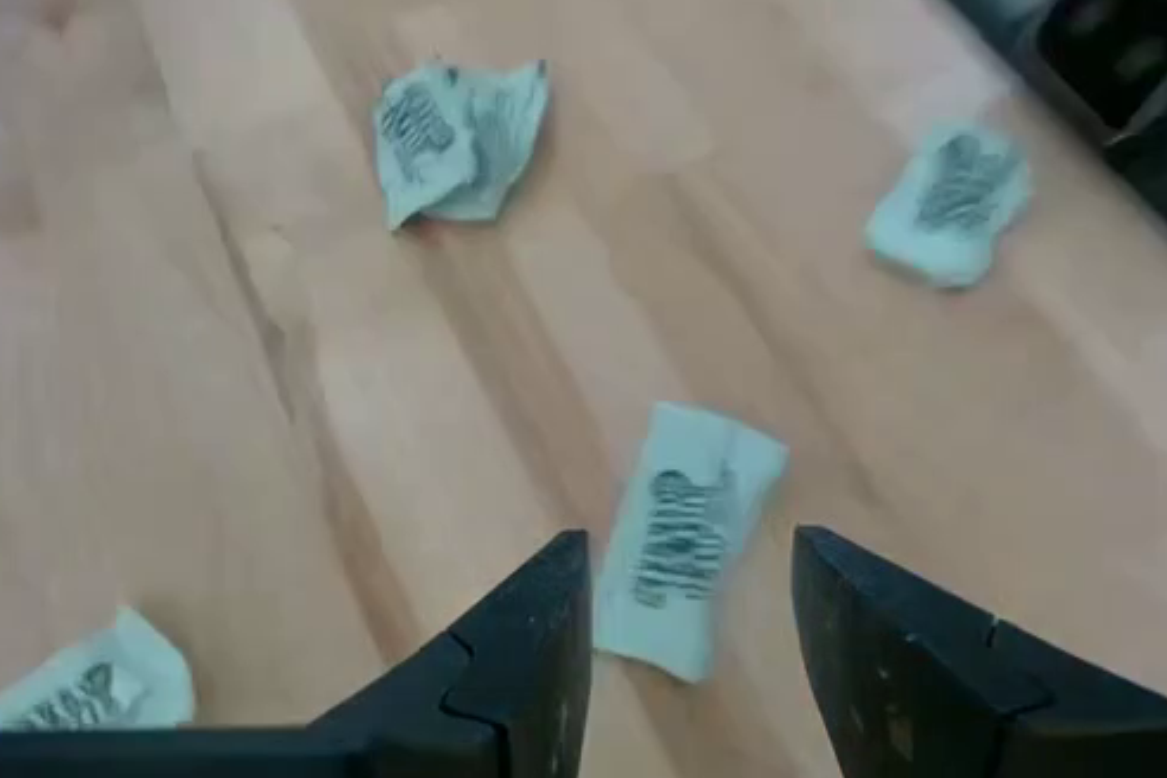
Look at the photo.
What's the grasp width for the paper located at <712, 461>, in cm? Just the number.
2.9
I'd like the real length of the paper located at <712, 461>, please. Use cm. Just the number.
6.1
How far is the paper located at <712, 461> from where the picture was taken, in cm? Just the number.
18.8
